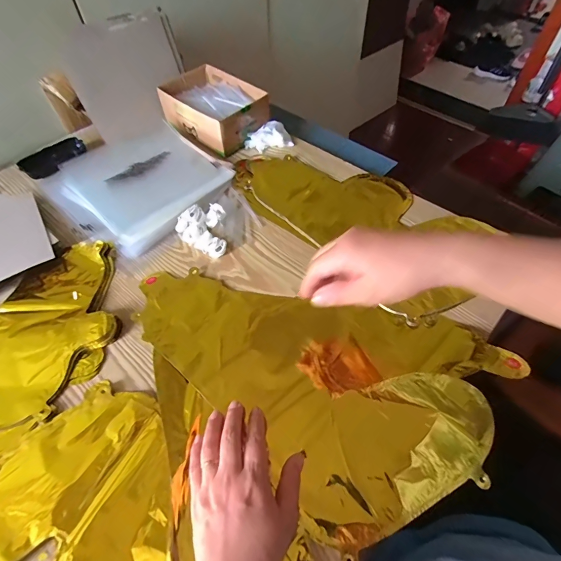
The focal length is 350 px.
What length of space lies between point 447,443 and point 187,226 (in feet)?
1.43

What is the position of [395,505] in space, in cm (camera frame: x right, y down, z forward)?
(10.8, 21.0, 32.8)

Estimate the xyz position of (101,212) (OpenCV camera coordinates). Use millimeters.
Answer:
(-277, -105, 541)

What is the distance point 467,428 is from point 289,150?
526mm

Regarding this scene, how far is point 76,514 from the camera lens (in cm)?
32.2

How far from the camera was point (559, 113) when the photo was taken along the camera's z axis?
5.217ft

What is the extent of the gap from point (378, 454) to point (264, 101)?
587 millimetres

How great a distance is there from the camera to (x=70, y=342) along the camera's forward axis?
0.42 m

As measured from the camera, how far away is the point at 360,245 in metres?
0.30

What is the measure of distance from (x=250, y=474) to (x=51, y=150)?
2.175ft

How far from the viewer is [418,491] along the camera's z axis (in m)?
0.34

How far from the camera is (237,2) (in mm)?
950

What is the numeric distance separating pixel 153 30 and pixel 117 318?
0.55 m

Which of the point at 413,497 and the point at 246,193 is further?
the point at 246,193

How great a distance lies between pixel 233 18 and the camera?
994mm

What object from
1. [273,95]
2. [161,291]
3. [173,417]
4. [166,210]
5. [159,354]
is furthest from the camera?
[273,95]

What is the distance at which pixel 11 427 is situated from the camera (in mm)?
373

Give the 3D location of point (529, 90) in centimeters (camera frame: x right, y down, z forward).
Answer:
(115.5, -87.8, 162.3)

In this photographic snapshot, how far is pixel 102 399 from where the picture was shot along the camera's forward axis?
38.2 centimetres

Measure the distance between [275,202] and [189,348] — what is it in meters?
0.28

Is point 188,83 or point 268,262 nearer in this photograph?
point 268,262

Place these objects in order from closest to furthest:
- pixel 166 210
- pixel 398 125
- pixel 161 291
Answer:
pixel 161 291 → pixel 166 210 → pixel 398 125

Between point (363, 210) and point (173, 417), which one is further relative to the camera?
point (363, 210)
